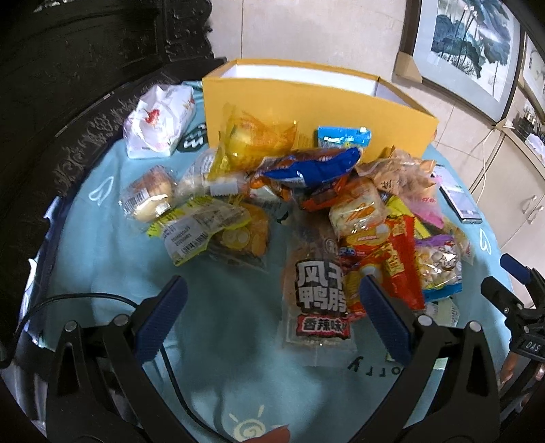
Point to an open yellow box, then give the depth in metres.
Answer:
[307,99], 0.215 metres

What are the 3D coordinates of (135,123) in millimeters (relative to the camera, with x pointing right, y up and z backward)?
(-215, 148, -255)

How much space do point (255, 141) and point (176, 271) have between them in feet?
0.477

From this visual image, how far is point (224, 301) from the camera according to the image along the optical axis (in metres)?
0.165

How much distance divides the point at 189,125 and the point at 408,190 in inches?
15.58

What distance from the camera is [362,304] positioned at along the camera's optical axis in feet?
0.333

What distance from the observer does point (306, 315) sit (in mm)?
123

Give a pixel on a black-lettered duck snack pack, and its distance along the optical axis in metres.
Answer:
(318, 300), 0.130 metres

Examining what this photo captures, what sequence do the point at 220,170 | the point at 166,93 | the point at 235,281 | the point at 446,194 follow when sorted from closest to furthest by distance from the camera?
the point at 235,281, the point at 220,170, the point at 446,194, the point at 166,93

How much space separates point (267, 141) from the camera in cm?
20.2

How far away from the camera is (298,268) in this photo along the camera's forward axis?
0.507 ft

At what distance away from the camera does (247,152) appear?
0.642ft

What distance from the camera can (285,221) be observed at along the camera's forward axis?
0.739 ft

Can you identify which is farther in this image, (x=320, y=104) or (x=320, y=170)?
(x=320, y=104)

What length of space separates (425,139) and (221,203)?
0.966 ft

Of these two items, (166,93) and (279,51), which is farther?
(279,51)

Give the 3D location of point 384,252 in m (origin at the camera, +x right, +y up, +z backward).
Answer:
(0.089, -0.027, -0.147)

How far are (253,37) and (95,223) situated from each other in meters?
0.586

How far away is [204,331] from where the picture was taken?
146 millimetres
